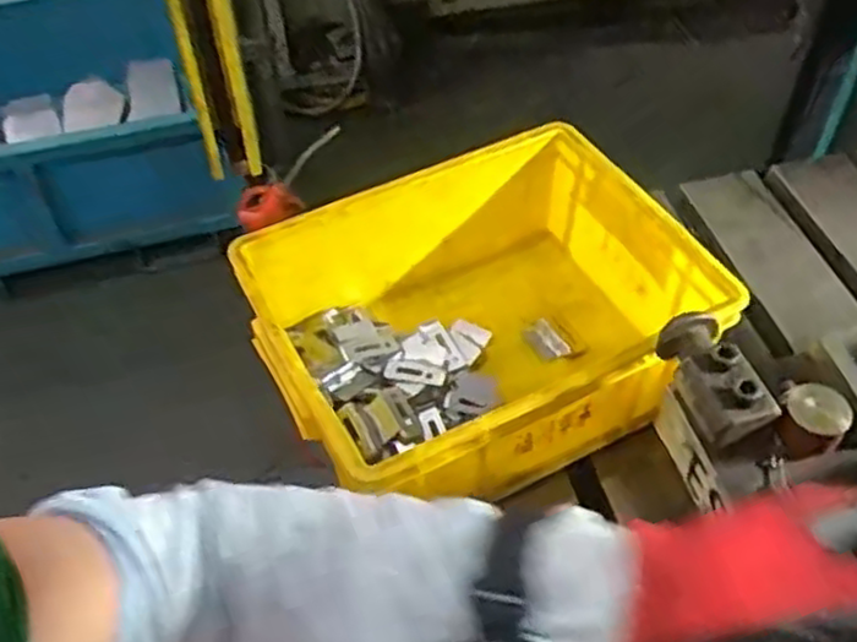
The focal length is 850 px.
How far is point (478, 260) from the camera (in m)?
0.648
